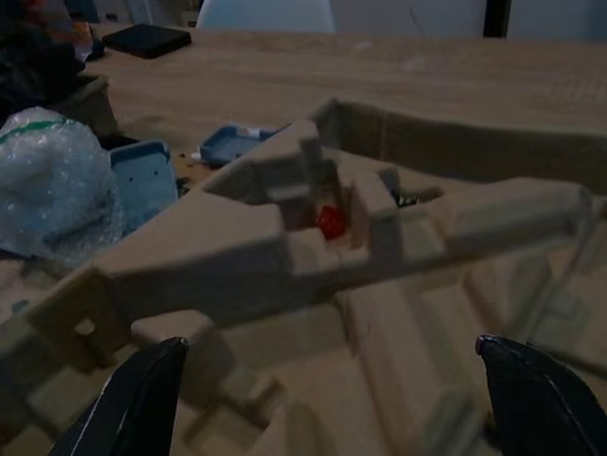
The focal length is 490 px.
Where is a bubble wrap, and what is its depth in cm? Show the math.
Location: (42, 185)
Endpoints: (10, 241), (97, 140)
Span in pixels = sqrt((97 - 10)^2 + (241 - 140)^2) = 133 px
Real span: about 8.3 cm
Distance = focal length * real span / span in pixels = 490 * 8.3 / 133 = 30.6 cm
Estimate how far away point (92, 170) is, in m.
0.297
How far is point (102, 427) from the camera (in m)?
0.073
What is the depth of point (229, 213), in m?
0.239
